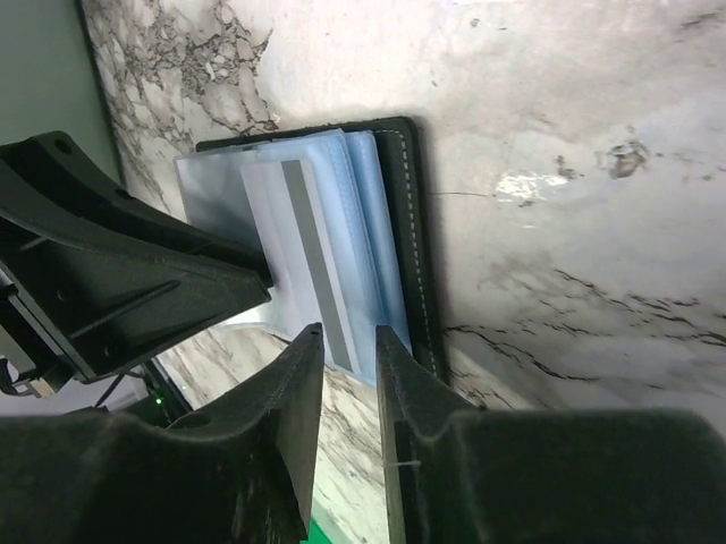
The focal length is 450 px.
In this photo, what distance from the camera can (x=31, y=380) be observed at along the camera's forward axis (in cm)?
17.7

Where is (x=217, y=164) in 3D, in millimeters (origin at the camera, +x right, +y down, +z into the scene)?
(-68, -50, 201)

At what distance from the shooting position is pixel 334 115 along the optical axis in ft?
0.50

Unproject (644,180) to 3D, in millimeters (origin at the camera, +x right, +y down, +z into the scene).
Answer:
(56, -19, 89)

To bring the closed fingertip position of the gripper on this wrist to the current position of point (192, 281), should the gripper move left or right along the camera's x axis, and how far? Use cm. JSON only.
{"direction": "left", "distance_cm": 6.6}

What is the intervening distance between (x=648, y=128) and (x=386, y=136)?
0.07 metres

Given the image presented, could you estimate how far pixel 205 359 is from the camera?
397 mm

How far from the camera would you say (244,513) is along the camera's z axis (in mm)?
62

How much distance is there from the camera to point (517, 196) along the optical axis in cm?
11.1

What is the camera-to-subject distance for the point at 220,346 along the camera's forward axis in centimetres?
34.7

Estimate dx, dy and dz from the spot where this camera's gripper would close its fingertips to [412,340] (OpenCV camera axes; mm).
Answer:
(22, 3, 7)

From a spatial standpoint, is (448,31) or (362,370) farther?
(362,370)

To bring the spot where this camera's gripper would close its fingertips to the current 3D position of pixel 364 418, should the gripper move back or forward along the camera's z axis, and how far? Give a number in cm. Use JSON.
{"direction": "forward", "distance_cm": 6.3}

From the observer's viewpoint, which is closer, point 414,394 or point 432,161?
point 414,394

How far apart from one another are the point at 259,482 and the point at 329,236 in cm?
9.8

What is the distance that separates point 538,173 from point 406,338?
0.239ft

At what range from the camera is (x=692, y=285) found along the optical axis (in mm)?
89

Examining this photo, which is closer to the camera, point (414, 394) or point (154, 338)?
point (414, 394)

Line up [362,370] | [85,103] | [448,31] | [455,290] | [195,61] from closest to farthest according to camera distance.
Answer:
[448,31] < [455,290] < [362,370] < [195,61] < [85,103]

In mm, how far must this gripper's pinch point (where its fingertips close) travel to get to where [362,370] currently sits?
31

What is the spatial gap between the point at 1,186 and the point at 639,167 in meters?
0.20

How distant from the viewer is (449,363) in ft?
0.50

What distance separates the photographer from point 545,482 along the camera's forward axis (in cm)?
3.0

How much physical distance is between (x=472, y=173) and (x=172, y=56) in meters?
0.19

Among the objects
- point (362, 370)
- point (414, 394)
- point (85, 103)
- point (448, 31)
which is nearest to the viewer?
point (414, 394)

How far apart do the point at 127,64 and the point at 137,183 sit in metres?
0.10

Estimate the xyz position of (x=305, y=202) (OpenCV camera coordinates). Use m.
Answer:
(-0.022, -0.026, 0.159)
